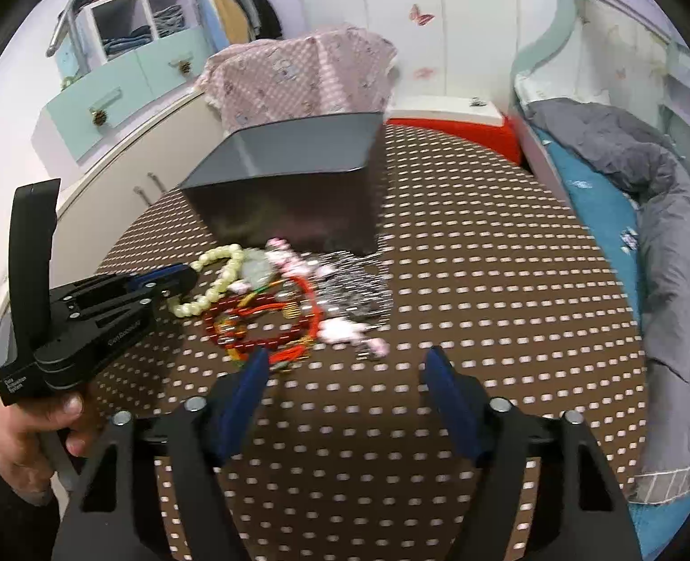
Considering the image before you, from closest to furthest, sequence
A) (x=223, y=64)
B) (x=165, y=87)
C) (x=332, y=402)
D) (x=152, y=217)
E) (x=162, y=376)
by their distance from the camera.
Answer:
(x=332, y=402) < (x=162, y=376) < (x=152, y=217) < (x=165, y=87) < (x=223, y=64)

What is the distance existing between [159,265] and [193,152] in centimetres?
80.5

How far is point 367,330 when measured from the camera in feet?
0.488

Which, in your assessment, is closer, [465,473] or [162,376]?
[465,473]

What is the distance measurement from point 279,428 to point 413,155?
0.848 ft

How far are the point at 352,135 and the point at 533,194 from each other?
0.168 m

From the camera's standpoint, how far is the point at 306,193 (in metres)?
0.156

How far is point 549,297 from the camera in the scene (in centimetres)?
13.9

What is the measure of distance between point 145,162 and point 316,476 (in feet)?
2.980

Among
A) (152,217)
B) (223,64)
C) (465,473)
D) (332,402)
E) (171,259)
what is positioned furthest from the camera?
(223,64)

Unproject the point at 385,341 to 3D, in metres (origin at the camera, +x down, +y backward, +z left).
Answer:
(0.033, -0.144, -0.022)

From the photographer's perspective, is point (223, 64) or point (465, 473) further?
point (223, 64)

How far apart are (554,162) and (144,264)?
3.737ft

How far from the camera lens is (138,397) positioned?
141 mm

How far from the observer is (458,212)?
194mm

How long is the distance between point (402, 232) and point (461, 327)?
0.081 metres

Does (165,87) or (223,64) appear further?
(223,64)

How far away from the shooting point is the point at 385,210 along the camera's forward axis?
20.6 centimetres

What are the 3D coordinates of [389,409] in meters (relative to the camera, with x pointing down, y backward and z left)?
(0.062, -0.122, -0.021)

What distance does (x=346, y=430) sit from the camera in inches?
4.67

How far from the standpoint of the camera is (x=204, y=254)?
20.6 cm

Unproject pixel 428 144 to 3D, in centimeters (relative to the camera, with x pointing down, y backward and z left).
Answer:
(-14.7, -26.2, -9.0)

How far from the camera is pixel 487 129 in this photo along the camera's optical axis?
101.2 centimetres
